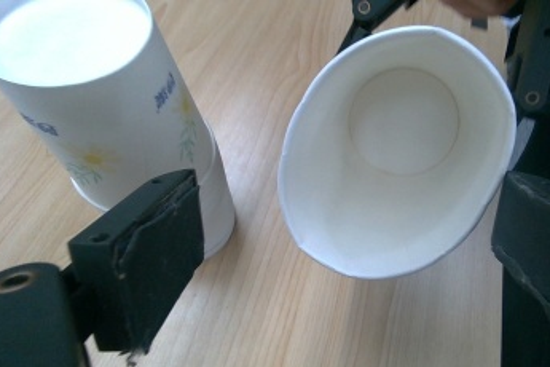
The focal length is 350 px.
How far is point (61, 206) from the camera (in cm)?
26.2
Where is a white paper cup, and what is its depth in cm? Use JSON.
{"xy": [83, 71], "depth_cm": 10.8}
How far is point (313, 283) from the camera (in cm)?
26.2
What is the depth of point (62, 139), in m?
0.12
